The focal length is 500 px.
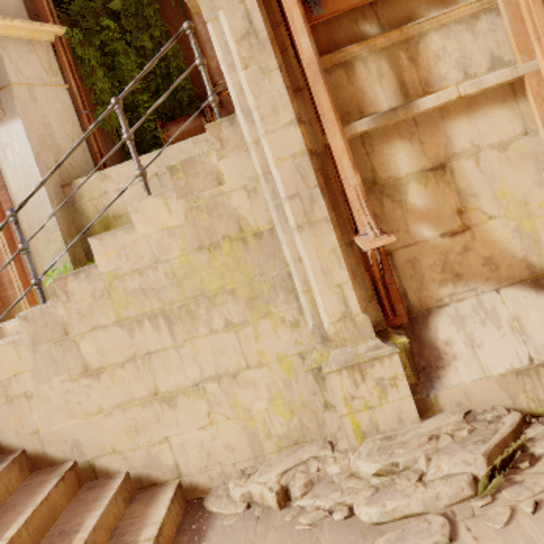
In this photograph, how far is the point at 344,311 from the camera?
4379 mm

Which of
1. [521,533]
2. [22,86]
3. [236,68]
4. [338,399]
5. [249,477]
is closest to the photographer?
[521,533]

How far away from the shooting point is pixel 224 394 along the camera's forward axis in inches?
191

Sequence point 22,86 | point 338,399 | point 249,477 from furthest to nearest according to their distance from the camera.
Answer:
point 22,86 → point 249,477 → point 338,399

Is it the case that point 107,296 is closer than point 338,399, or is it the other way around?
point 338,399

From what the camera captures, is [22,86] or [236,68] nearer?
[236,68]

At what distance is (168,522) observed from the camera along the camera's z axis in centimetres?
454

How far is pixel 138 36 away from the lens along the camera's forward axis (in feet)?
27.7

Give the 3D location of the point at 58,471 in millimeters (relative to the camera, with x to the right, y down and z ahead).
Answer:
(-2054, 1873, 4941)

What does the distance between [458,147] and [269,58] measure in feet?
6.11

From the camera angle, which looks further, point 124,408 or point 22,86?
point 22,86

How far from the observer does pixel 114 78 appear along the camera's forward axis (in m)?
8.10

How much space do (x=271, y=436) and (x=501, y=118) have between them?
3579mm

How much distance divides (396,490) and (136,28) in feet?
26.7

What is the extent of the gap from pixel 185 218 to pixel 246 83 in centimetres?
134

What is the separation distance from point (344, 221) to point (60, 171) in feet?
15.5

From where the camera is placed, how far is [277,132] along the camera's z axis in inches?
163

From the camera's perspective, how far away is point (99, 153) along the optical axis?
7.65m

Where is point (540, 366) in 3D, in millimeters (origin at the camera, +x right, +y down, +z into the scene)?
(2195, 748, 4321)

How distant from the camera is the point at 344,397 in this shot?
4383mm

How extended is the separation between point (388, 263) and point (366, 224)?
0.84 metres

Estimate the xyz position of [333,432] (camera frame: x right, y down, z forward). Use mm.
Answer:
(530, 1379, 4612)

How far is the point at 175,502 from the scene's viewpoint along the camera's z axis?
480 centimetres
